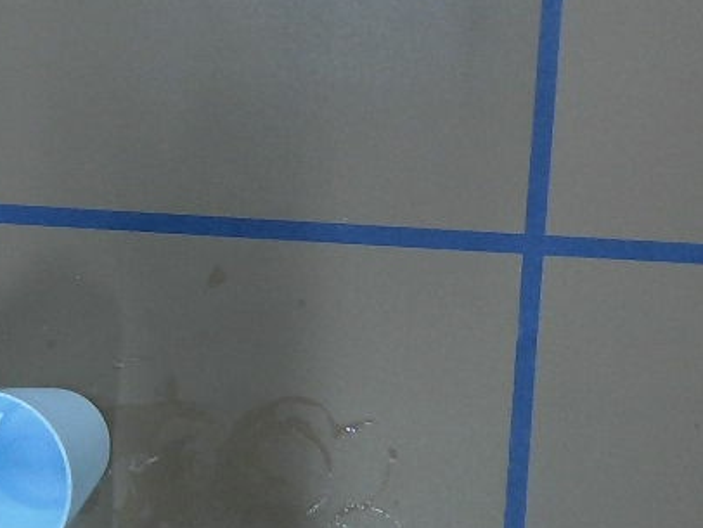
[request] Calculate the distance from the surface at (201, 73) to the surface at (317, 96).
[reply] Best guess: 5.9 cm.
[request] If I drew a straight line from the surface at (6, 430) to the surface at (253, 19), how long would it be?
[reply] I'd say 23.7 cm.
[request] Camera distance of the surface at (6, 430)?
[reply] Roughly 38.2 cm from the viewpoint.
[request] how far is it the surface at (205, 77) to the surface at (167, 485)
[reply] It's about 20.5 cm.
